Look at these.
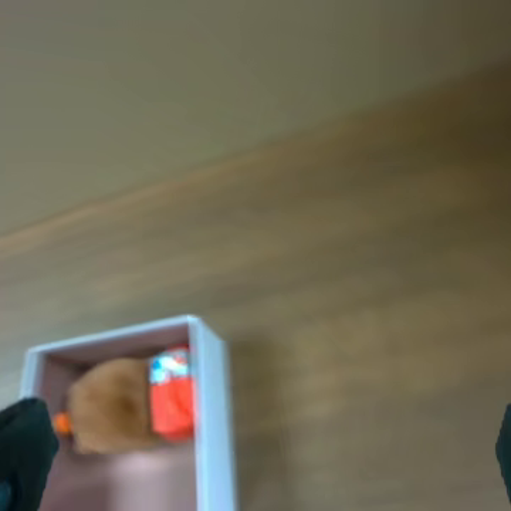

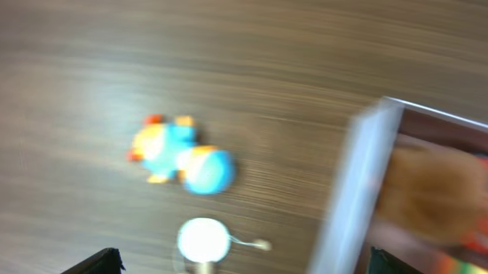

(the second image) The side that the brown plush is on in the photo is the right.
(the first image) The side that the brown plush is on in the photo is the left.
